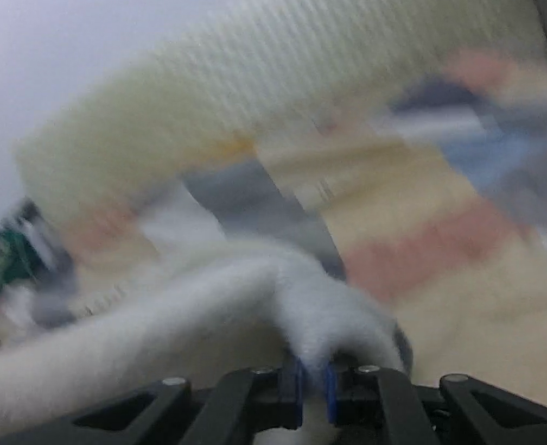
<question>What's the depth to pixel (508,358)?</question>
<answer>0.294 m</answer>
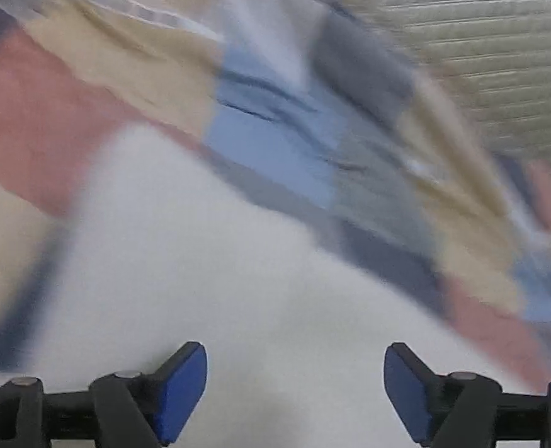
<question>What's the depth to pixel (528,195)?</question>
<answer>0.924 m</answer>
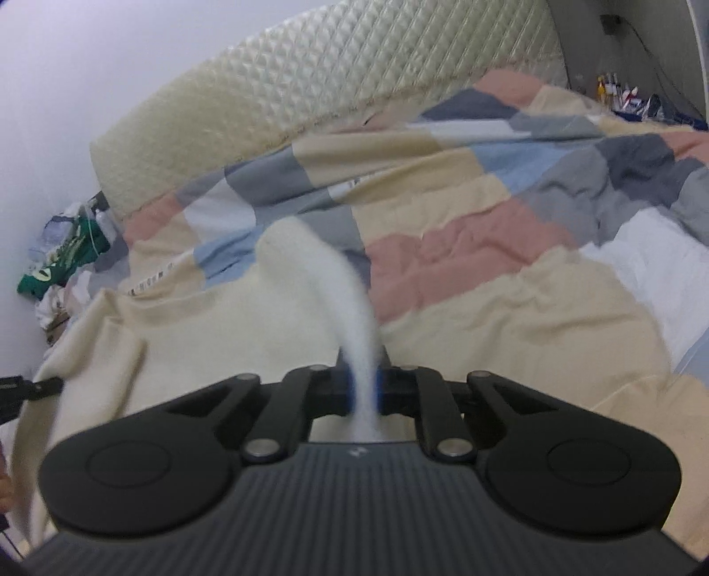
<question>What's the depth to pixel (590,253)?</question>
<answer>0.279 m</answer>
